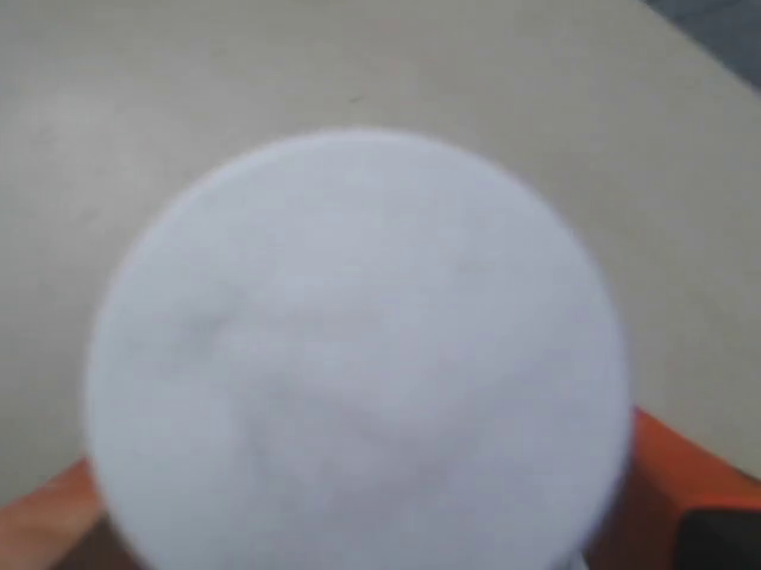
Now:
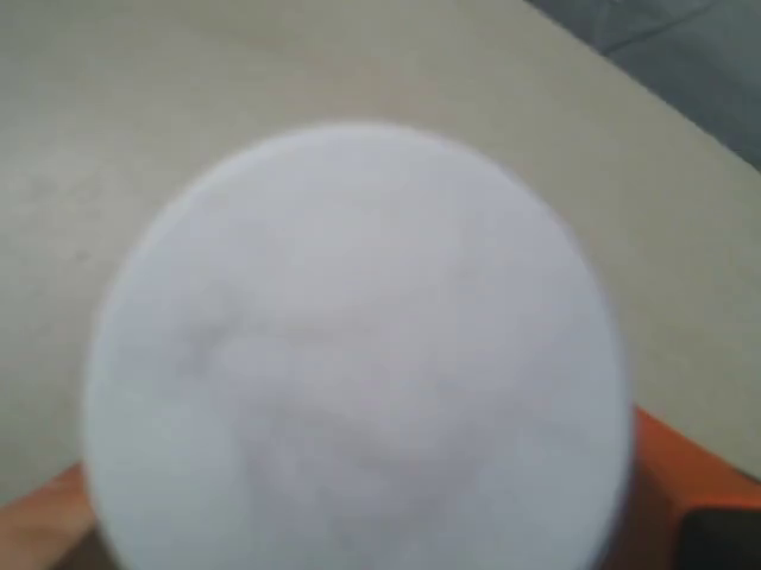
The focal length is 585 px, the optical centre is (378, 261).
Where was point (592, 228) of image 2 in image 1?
[636, 219]
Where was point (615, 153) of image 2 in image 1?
[666, 136]
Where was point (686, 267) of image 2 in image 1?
[738, 268]
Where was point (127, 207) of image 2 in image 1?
[125, 168]
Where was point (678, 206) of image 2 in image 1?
[734, 199]
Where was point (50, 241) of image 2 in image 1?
[40, 201]
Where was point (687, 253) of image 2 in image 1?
[741, 253]
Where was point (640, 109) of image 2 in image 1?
[697, 88]
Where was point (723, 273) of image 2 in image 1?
out of view
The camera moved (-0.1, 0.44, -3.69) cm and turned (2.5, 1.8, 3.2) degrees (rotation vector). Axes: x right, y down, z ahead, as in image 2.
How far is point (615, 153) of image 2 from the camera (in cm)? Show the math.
In image 1: (666, 136)
Lens distortion: small
Corrected for the turn = (666, 136) rotated by (-2.5, -1.8, -3.2) degrees = (635, 149)
Parallax in x = 635 - 615 = 20 px
Pixels from centre = 635 - 378 = 257 px
Depth = (focal length * move right - pixels from centre * move ahead) / parallax = (585 * (-0.1) - 257 * (-3.69)) / 20 = (-58.5 - (-948.33)) / 20 = 889.83 / 20 = 44.5 cm
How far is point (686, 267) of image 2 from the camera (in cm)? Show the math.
In image 1: (738, 268)
Lens distortion: small
Corrected for the turn = (738, 268) rotated by (-2.5, -1.8, -3.2) degrees = (714, 274)
Parallax in x = 714 - 686 = 28 px
Pixels from centre = 714 - 378 = 336 px
Depth = (focal length * move right - pixels from centre * move ahead) / parallax = (585 * (-0.1) - 336 * (-3.69)) / 28 = (-58.5 - (-1239.84)) / 28 = 1181.34 / 28 = 42.2 cm
